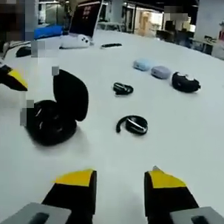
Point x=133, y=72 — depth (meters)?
Approx. 0.416 m
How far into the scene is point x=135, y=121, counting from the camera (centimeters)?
Approx. 21.7 cm
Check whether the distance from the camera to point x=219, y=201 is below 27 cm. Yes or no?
Yes
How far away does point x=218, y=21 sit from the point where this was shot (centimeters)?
Approx. 351.0 cm
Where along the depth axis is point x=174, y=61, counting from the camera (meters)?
Approx. 0.562 m
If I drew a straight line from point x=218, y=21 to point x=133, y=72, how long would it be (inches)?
Approx. 209.0 in
